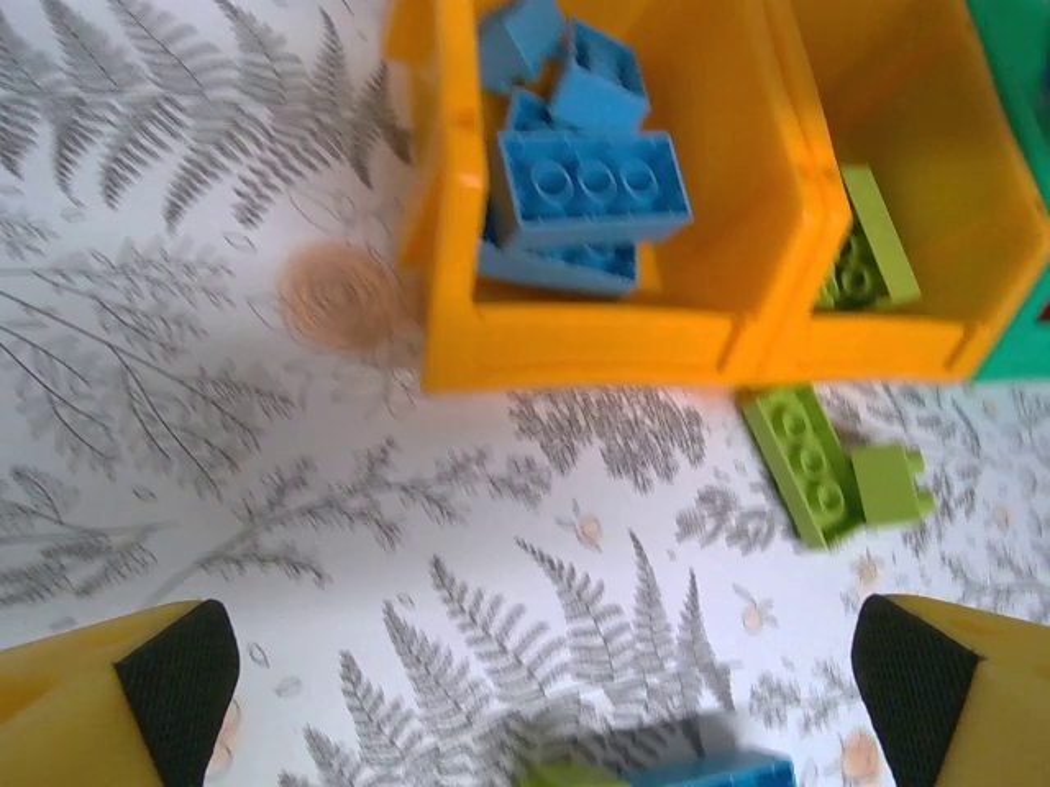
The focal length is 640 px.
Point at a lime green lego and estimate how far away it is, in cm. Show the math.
Pixel: (883, 468)
Edges: (886, 446), (902, 521)
Apparent span = √((902 − 886)² + (521 − 446)²) = 77 px
Physical span ≈ 2.9 cm
Distance = focal length × physical span ÷ apparent span = 640 × 2.9 ÷ 77 = 24.1 cm
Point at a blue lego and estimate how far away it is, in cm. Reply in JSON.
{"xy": [599, 94], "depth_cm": 22.4}
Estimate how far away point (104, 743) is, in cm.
6.8
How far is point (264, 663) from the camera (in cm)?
17.6
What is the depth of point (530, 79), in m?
0.246
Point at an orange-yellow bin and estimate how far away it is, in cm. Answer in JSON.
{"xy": [724, 61], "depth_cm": 22.6}
